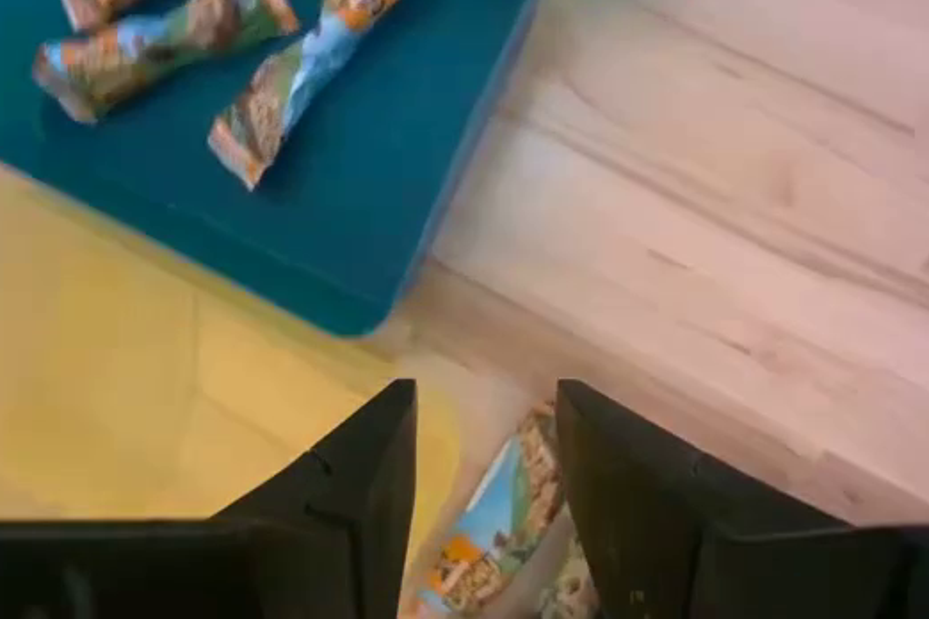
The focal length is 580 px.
Should the end effector go left or right so it's aligned with the blue-white bar @ (x=488, y=511)? Return JSON.
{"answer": "right"}

In the robot's wrist image, does the tool tip move up or down to aim at the blue-white bar @ (x=488, y=511)? Return JSON.
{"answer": "down"}

Give the horizontal offset in the image from the fingertips to the blue tray @ (x=342, y=201). Answer in cm. Return JSON. Count right as positive.
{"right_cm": -5.7}

How far is the blue tray @ (x=342, y=201) from where the picture was taken? Answer in cm. Return JSON.
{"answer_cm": 29.6}

